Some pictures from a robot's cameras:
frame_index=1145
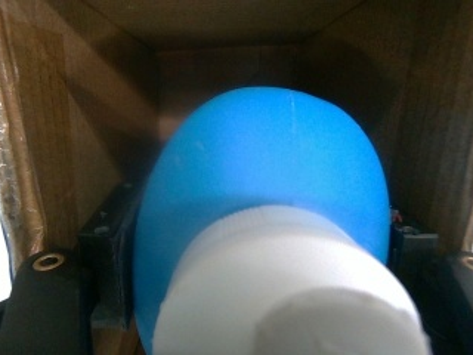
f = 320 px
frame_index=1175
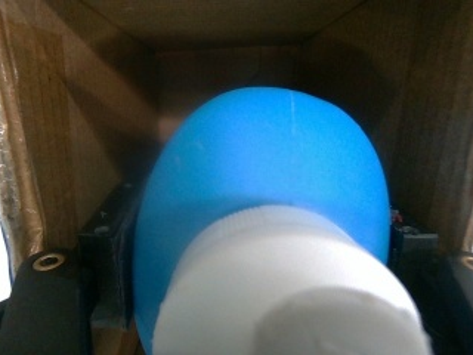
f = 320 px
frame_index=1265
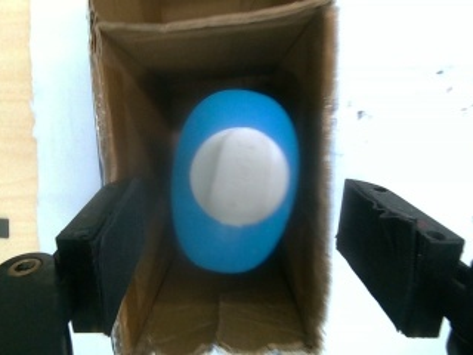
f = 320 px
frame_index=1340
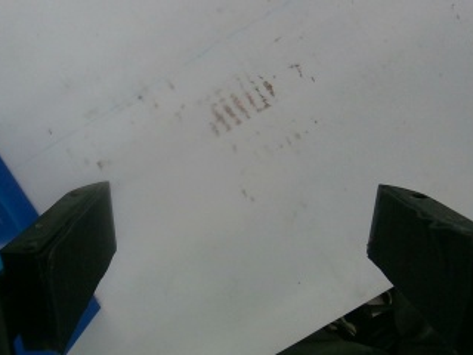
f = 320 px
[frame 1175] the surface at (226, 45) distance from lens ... 0.194 m
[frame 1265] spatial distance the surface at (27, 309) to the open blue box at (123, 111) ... 0.119 m
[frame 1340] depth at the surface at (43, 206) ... 0.301 m
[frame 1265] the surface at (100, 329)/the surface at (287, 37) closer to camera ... The surface at (100, 329)
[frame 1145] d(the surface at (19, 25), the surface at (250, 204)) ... 0.060 m
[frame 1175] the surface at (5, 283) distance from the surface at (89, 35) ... 0.266 m
